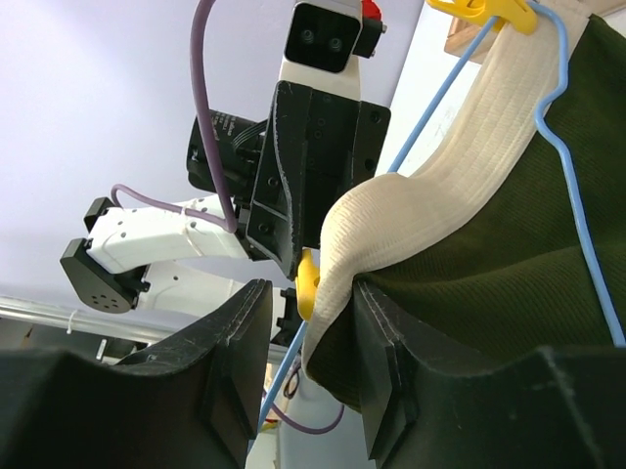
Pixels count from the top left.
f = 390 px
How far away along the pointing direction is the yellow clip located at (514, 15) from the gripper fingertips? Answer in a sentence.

In the gripper's forward direction, the gap from the tips to the yellow clip located at (514, 15) measures 11.8 centimeters.

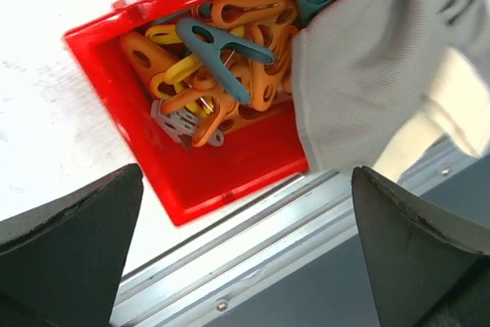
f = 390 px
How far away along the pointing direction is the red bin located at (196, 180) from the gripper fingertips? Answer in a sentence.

In the gripper's forward direction, the gap from the tips to the red bin located at (196, 180) measures 4.4 centimeters.

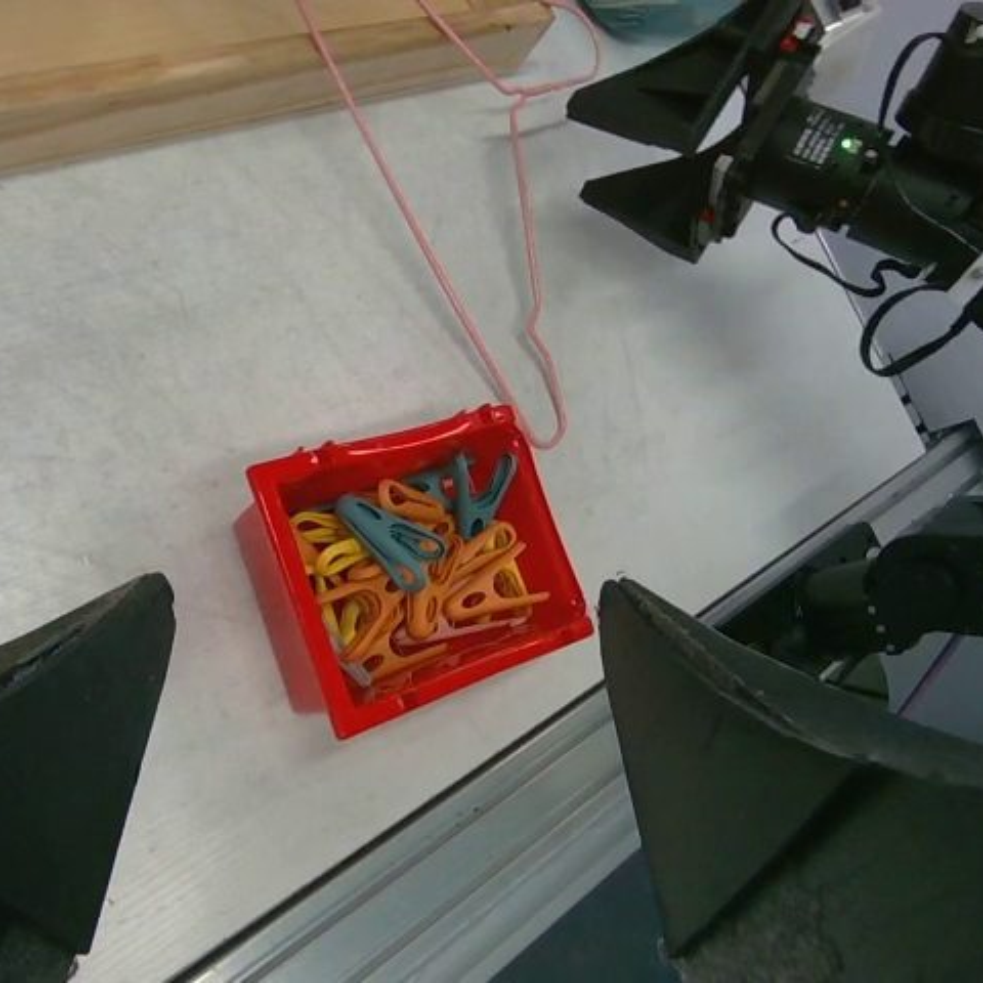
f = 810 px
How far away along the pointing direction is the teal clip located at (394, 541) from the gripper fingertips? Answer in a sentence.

In the gripper's forward direction, the gap from the tips to the teal clip located at (394, 541) measures 14.1 centimeters.

